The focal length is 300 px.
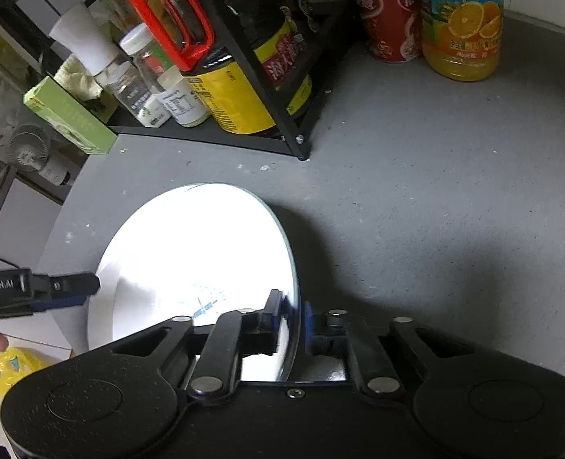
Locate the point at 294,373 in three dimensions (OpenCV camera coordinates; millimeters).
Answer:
(8, 105, 201)

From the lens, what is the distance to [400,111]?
0.816 feet

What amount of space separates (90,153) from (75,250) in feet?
0.64

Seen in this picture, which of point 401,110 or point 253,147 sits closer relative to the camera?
point 401,110

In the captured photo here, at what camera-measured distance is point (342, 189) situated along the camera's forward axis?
242 millimetres

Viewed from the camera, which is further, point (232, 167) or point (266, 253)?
point (232, 167)

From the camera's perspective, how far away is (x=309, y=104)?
0.26 m

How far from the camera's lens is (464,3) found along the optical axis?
154 mm

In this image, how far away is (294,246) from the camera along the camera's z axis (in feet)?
0.79

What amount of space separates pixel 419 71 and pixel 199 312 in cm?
30.9

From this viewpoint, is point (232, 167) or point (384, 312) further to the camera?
point (232, 167)

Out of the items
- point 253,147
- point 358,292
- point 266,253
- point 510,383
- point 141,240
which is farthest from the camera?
point 253,147

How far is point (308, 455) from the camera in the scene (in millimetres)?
39

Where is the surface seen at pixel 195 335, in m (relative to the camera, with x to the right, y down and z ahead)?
(-0.027, 0.033, 0.086)

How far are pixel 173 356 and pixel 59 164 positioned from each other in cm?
147.4

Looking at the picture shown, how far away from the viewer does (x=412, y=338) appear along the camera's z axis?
7.4cm

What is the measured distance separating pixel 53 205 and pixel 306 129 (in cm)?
141.2

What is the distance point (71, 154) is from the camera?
1177mm

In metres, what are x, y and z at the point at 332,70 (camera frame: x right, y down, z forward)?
(0.054, -0.176, 0.295)

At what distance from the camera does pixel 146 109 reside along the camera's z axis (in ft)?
1.13

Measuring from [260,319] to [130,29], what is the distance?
1.138ft

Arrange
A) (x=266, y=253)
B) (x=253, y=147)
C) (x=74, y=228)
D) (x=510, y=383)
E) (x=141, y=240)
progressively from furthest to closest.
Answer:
(x=74, y=228), (x=253, y=147), (x=141, y=240), (x=266, y=253), (x=510, y=383)

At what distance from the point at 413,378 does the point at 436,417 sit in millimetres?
22
